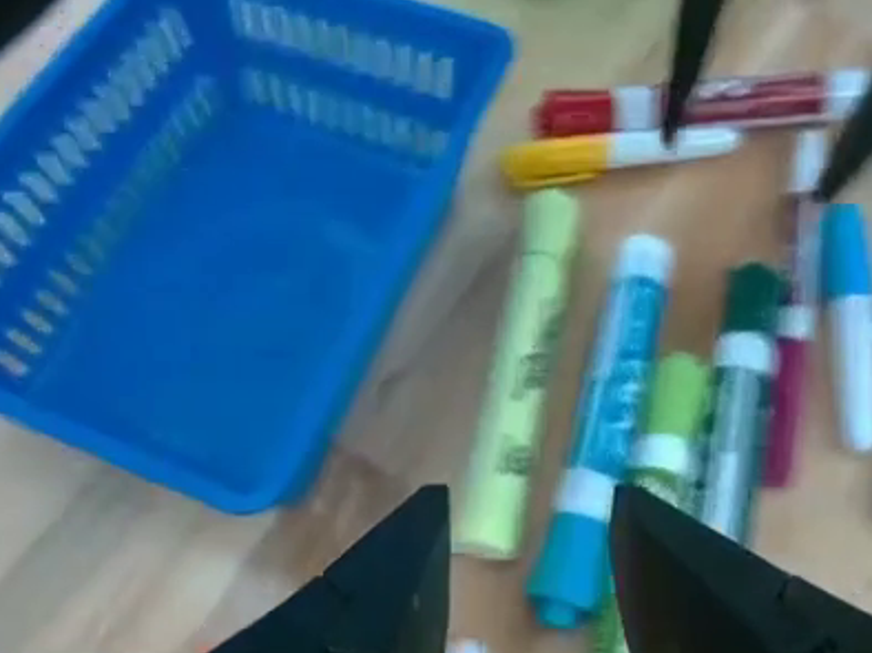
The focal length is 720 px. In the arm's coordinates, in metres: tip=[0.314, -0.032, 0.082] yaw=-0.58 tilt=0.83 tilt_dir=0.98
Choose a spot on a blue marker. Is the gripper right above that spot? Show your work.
Blue marker: pixel (569, 576)
Going straight down, the gripper lands at: (503, 629)
Gap right in the picture ≈ 0.016 m
Gap up in the picture ≈ 0.010 m
Picture right, in the arm's axes = (cos(yaw), sin(yaw)) = (cos(-0.58), sin(-0.58)) = (0.836, -0.548)
Picture up, in the arm's axes = (-sin(yaw), cos(yaw)) = (0.548, 0.836)
Move = gap right * picture right + gap up * picture up = 0.016 * (0.836, -0.548) + 0.010 * (0.548, 0.836) = (0.019, 0.000) m
New position = tip + move = (0.314, -0.032) + (0.019, 0.000) = (0.333, -0.032) m
Length of the move = sqrt(0.019^2 + 0.000^2) = 0.019 m
Lined up (within 0.02 m)? 0.019 < 0.02, so yes
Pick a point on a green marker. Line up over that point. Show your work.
Green marker: pixel (505, 437)
Going straight down, the gripper lands at: (503, 629)
Gap right in the picture ≈ 0.000 m
Gap up in the picture ≈ 0.048 m
Picture right, in the arm's axes = (cos(yaw), sin(yaw)) = (cos(-0.58), sin(-0.58)) = (0.836, -0.548)
Picture up, in the arm's axes = (-sin(yaw), cos(yaw)) = (0.548, 0.836)
Move = gap right * picture right + gap up * picture up = 0.000 * (0.836, -0.548) + 0.048 * (0.548, 0.836) = (0.026, 0.040) m
New position = tip + move = (0.314, -0.032) + (0.026, 0.040) = (0.340, 0.008) m
Length of the move = sqrt(0.026^2 + 0.040^2) = 0.048 m
Lined up before the move (within 0.02 m)? 0.048 >= 0.02, so no
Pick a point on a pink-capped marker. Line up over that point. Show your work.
Pink-capped marker: pixel (797, 224)
Going straight down, the gripper lands at: (503, 629)
Gap right in the picture ≈ 0.105 m
Gap up in the picture ≈ 0.134 m
Picture right, in the arm's axes = (cos(yaw), sin(yaw)) = (cos(-0.58), sin(-0.58)) = (0.836, -0.548)
Picture up, in the arm's axes = (-sin(yaw), cos(yaw)) = (0.548, 0.836)
Move = gap right * picture right + gap up * picture up = 0.105 * (0.836, -0.548) + 0.134 * (0.548, 0.836) = (0.161, 0.054) m
New position = tip + move = (0.314, -0.032) + (0.161, 0.054) = (0.475, 0.022) m
Length of the move = sqrt(0.161^2 + 0.054^2) = 0.170 m
Lined up before the move (within 0.02 m)? 0.170 >= 0.02, so no
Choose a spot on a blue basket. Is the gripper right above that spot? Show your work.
Blue basket: pixel (138, 282)
Going straight down, the gripper lands at: (503, 629)
Gap right in the picture ≈ -0.116 m
Gap up in the picture ≈ 0.104 m
Picture right, in the arm's axes = (cos(yaw), sin(yaw)) = (cos(-0.58), sin(-0.58)) = (0.836, -0.548)
Picture up, in the arm's axes = (-sin(yaw), cos(yaw)) = (0.548, 0.836)
Move = gap right * picture right + gap up * picture up = -0.116 * (0.836, -0.548) + 0.104 * (0.548, 0.836) = (-0.040, 0.151) m
New position = tip + move = (0.314, -0.032) + (-0.040, 0.151) = (0.274, 0.119) m
Length of the move = sqrt((-0.040)^2 + 0.151^2) = 0.156 m
Lined up (within 0.02 m)? 0.156 >= 0.02, so no
